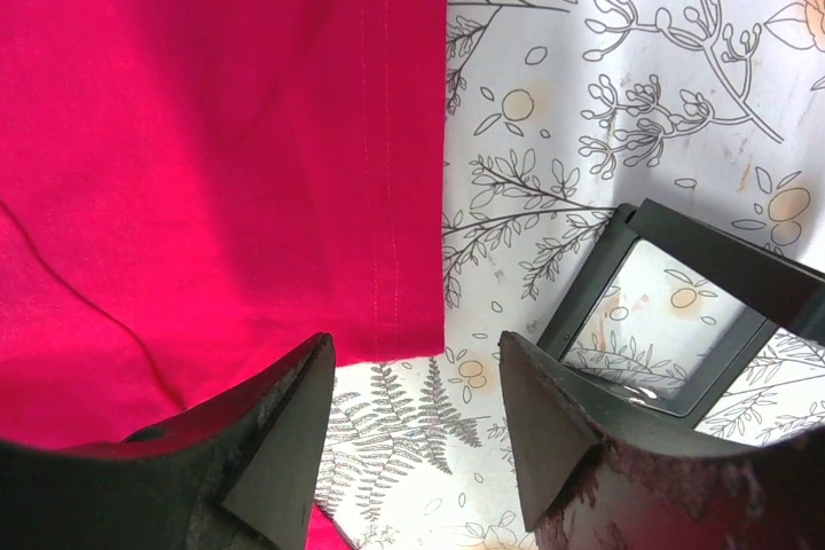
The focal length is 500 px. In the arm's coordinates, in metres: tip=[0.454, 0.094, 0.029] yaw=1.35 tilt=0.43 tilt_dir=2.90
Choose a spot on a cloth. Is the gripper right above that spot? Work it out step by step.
Cloth: pixel (186, 146)
Going straight down, the gripper lands at: (415, 311)
Offset right in the image ≈ -0.067 m
Offset up in the image ≈ 0.055 m
Image right, in the arm's axes = (cos(yaw), sin(yaw)) = (cos(1.35), sin(1.35)) = (0.219, 0.976)
Image up, in the arm's axes = (-sin(yaw), cos(yaw)) = (-0.976, 0.219)
Move = offset right × image right + offset up × image up = -0.067 × (0.219, 0.976) + 0.055 × (-0.976, 0.219) = (-0.068, -0.053) m
New position = tip + move = (0.454, 0.094) + (-0.068, -0.053) = (0.386, 0.041) m
Distance to move = √((-0.068)² + (-0.053)²) = 0.086 m
Lined up (within 0.02 m)? 0.086 ≥ 0.02, so no
